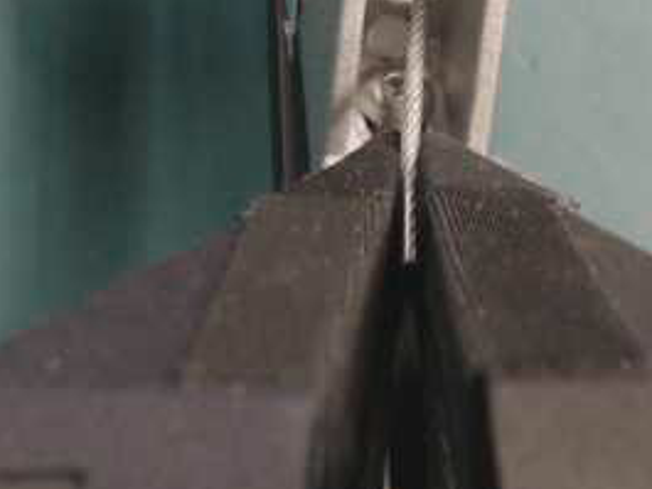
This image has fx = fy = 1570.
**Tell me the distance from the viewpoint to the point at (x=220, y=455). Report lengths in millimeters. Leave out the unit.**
64

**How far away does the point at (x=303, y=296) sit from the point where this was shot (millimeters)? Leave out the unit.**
86

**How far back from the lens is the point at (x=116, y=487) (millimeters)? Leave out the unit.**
63

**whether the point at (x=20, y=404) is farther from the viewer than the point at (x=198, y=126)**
No

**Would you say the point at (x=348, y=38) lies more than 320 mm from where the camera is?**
No

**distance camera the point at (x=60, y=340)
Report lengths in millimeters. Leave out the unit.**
80

